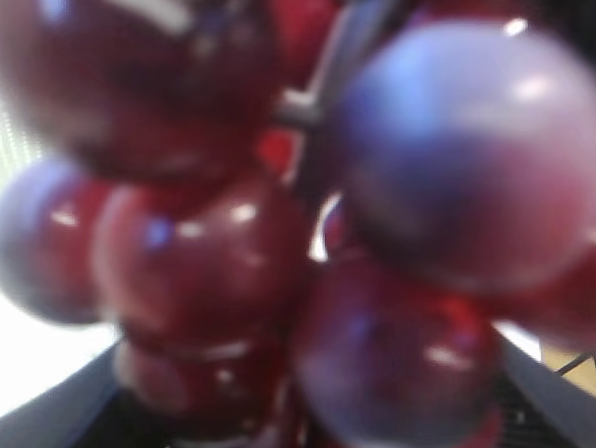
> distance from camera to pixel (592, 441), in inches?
Approximately 2.6 inches
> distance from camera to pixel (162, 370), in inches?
Approximately 3.0 inches
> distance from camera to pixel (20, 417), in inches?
Approximately 2.9 inches
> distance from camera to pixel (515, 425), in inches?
Approximately 3.2 inches
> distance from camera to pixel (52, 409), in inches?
Approximately 3.0 inches
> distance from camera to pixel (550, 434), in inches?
Approximately 2.7 inches
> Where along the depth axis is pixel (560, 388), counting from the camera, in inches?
Approximately 3.2 inches
